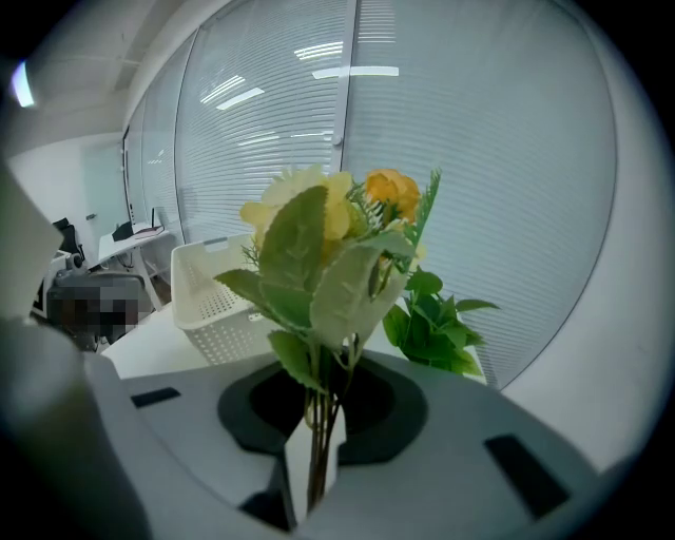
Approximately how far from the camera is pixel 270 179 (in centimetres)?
51.4

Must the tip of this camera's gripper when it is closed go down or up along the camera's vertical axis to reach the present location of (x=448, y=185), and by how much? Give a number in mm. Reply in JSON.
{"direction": "up", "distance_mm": 274}

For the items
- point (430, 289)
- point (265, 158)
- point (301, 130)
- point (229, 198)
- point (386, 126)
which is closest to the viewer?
point (430, 289)

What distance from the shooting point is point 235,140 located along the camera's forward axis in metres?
0.486

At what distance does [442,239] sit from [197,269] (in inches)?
28.22

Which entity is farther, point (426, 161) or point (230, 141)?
point (230, 141)

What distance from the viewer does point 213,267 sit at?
1.385ft

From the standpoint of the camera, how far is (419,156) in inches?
13.36

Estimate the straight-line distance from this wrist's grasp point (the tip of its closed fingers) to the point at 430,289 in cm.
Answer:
15.2

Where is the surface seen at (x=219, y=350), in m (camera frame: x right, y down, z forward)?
(-0.163, 0.117, 0.184)

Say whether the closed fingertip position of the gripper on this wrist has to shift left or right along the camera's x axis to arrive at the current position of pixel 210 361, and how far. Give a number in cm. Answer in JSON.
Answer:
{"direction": "left", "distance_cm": 17.6}

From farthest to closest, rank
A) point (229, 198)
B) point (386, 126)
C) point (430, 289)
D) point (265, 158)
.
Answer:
point (229, 198), point (265, 158), point (386, 126), point (430, 289)

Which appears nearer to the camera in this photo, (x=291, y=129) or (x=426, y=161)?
(x=426, y=161)

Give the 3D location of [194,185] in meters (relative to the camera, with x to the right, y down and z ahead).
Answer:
(-0.776, -0.465, 0.657)

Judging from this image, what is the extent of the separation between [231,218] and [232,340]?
0.663m

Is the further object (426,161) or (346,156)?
(346,156)

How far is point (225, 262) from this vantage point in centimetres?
44.4

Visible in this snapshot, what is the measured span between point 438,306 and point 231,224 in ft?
2.738

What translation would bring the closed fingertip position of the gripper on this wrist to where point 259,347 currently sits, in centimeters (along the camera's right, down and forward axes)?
(-11.9, 8.2, 13.5)

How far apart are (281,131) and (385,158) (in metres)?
0.365

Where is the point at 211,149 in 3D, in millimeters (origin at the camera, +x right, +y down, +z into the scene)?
(-579, -564, 534)

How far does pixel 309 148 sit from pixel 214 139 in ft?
1.736

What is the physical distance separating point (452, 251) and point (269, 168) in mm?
666

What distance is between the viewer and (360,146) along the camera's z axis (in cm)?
37.9

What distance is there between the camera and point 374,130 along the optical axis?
0.347 meters

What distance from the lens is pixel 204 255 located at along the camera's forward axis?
0.389 m

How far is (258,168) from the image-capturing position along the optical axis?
0.510m
